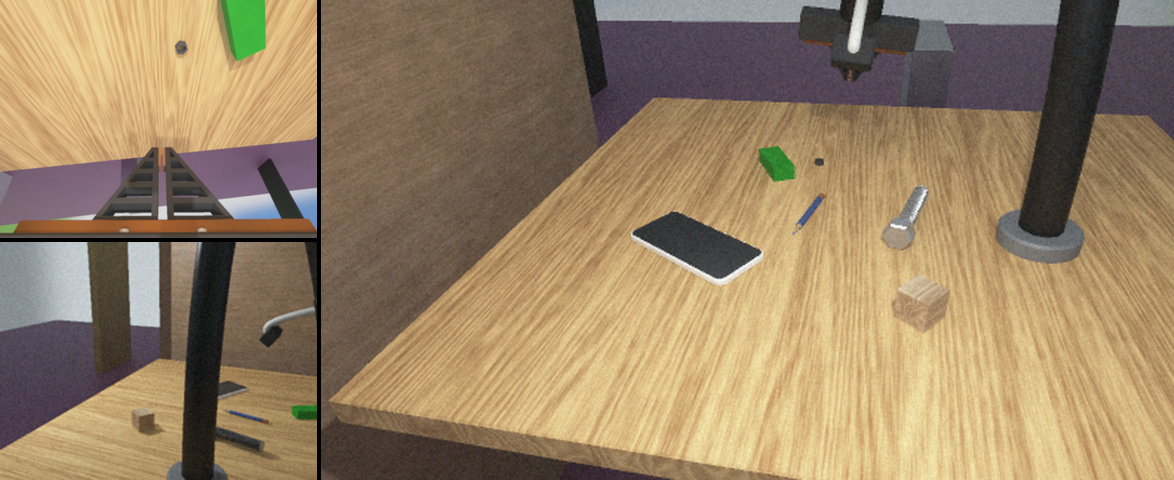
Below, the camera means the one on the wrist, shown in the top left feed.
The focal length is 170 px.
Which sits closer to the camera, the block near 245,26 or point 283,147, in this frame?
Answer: Of the block near 245,26 and point 283,147, the camera is closer to the block near 245,26.
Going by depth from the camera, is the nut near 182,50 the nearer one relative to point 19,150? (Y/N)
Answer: Y.
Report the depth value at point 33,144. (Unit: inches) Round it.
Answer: Looking through the camera, point 33,144 is about 13 in away.
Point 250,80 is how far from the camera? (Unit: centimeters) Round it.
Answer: Point 250,80 lies at roughly 25 cm from the camera.
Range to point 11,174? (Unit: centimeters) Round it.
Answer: The depth of point 11,174 is 192 cm.
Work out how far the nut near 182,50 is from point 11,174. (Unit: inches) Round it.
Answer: The distance separating the nut near 182,50 and point 11,174 is roughly 99 in.
